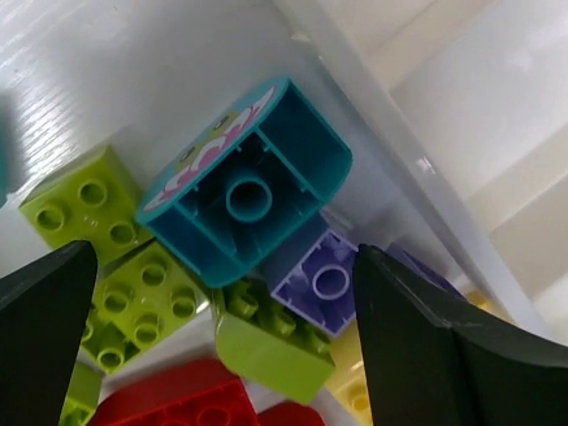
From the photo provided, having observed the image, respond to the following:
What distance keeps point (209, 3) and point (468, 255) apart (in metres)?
0.108

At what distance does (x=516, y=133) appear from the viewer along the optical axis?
194mm

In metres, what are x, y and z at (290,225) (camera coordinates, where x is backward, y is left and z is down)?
(-0.148, -0.002, 0.003)

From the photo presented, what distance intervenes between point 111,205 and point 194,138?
3.7 cm

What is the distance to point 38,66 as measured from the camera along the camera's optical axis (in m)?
0.156

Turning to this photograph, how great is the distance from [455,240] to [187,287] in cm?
8.7

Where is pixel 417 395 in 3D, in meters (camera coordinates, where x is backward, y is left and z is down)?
(-0.092, -0.023, 0.032)

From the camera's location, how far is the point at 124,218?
0.160 m

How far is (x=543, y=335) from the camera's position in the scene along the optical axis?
6.02 inches

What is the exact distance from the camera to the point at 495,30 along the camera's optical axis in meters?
0.179

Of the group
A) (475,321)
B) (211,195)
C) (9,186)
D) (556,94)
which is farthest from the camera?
(556,94)

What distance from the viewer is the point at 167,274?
16.7 centimetres

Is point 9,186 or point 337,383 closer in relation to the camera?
point 9,186

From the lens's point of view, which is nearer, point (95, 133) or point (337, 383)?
point (95, 133)

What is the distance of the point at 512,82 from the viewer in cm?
18.7

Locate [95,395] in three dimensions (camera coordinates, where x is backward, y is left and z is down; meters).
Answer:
(-0.185, 0.070, 0.068)

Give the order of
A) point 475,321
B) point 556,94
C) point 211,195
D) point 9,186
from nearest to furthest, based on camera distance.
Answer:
point 475,321 < point 211,195 < point 9,186 < point 556,94

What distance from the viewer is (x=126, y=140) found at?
17.0 centimetres

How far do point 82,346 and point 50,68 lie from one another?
3.73 inches

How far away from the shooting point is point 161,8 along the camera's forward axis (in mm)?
157

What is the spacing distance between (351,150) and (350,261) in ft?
0.132

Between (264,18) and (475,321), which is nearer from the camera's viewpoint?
(475,321)

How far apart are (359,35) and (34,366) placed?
0.449ft
